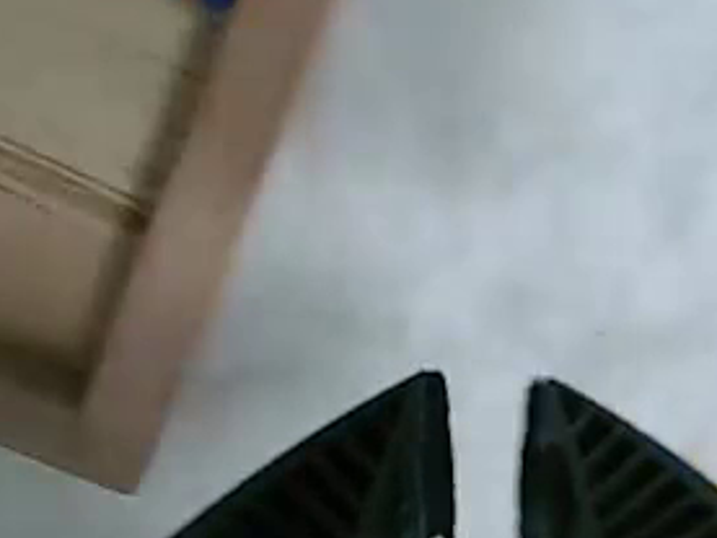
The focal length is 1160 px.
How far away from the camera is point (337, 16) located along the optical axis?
136mm

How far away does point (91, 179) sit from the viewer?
0.488ft

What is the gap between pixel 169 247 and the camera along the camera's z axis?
0.147 meters

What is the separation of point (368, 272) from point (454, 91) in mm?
25

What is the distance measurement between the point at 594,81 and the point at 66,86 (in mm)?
62

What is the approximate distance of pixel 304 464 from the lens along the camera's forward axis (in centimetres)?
11.5

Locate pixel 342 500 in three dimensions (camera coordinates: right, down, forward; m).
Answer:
(-0.001, 0.022, 0.110)

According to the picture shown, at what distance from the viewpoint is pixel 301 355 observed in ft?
0.499

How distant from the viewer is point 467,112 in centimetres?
13.8

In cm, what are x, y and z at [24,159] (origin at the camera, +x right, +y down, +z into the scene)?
(-4.0, -1.3, 14.9)

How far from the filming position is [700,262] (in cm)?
14.0

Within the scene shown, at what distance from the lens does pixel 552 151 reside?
0.138m

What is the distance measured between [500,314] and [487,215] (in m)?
0.013

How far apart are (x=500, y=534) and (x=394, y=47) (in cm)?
6.7

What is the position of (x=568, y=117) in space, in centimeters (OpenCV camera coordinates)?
(2.5, -1.8, 13.7)

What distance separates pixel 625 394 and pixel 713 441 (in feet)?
0.044

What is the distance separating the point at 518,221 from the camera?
14.2 centimetres

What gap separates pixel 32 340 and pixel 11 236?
14 mm
